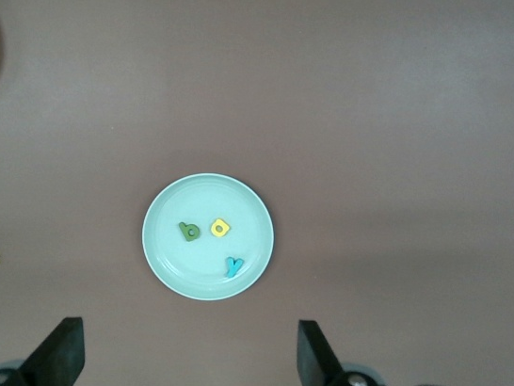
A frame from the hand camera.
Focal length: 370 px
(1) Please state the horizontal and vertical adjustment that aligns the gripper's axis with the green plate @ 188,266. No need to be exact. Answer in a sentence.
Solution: It's 3 cm left and 10 cm down in the gripper's frame.
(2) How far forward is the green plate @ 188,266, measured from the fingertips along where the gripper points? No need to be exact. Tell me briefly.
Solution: Approx. 41 cm.
